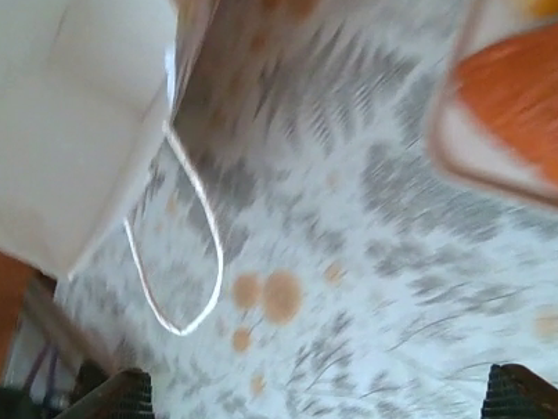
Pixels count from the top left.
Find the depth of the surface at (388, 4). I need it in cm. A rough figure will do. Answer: The distance between the camera and the surface at (388, 4) comes out to 37cm.
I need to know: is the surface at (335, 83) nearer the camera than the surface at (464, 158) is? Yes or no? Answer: no
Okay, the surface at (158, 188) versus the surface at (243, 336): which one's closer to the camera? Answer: Of the surface at (158, 188) and the surface at (243, 336), the shallower in depth is the surface at (243, 336).
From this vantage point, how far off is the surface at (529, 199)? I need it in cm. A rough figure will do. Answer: The distance between the camera and the surface at (529, 199) comes out to 27cm.
